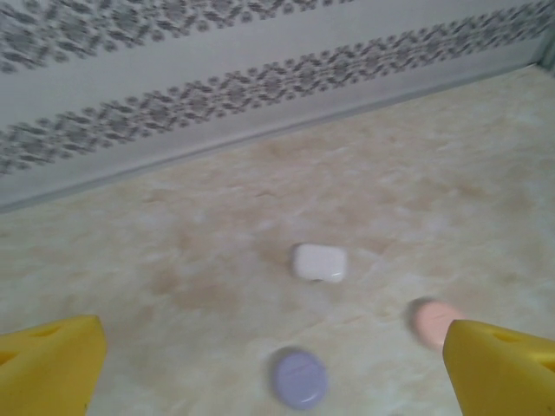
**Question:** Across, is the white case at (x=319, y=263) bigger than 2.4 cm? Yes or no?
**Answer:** yes

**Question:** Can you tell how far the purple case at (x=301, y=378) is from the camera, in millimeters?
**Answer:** 307 mm

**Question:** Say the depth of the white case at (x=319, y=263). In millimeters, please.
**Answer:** 382 mm

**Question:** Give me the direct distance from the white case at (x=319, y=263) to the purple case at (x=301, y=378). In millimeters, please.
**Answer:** 123 mm

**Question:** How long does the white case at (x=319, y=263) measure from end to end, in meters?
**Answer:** 0.063 m

